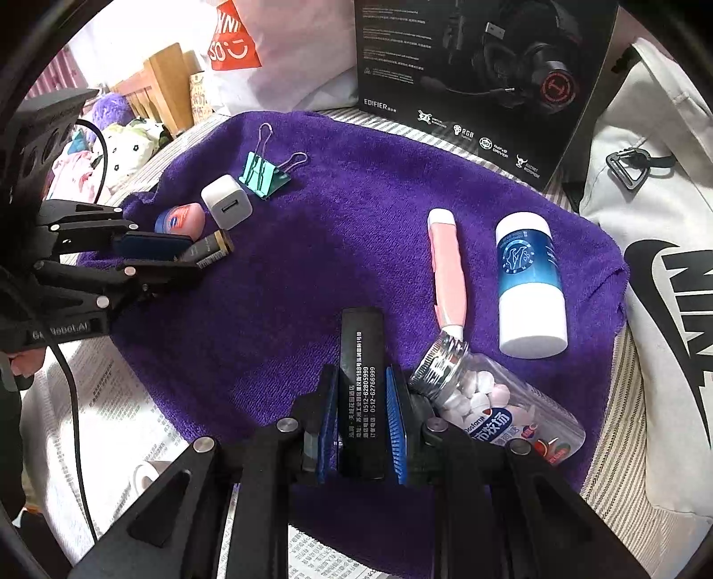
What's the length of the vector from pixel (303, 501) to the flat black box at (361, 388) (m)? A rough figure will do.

0.06 m

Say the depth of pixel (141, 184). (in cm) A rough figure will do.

23 cm

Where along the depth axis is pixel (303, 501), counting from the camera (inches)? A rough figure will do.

4 in

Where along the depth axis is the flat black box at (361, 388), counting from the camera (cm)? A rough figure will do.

11 cm

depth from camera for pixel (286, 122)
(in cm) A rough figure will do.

19 cm

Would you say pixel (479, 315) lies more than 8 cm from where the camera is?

Yes

